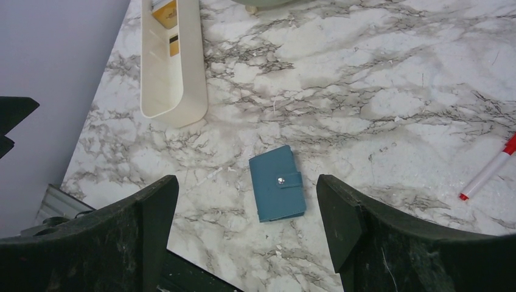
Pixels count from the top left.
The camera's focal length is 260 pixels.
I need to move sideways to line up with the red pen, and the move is 11.2 in right.
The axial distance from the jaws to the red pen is 3.8 in.
